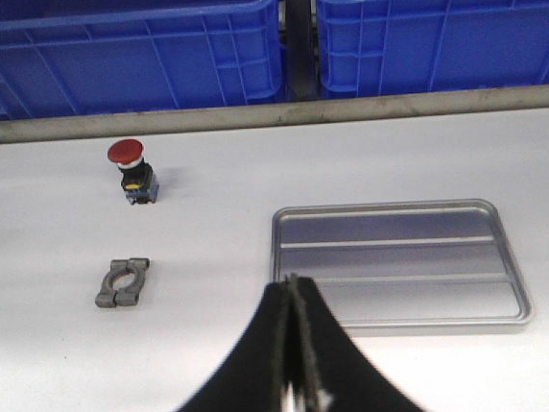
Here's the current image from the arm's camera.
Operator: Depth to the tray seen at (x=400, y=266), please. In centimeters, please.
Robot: 46.5
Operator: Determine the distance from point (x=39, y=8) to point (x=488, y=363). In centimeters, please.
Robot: 82.8
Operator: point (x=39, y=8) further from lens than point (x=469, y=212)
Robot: Yes.
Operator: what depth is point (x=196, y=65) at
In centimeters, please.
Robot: 57.2
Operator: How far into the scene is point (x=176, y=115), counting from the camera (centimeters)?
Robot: 63.1
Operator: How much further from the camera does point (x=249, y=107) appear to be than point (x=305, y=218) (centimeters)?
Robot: 9.8
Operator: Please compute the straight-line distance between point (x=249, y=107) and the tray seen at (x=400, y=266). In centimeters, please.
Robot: 28.9
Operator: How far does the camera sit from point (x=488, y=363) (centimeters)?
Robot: 39.9
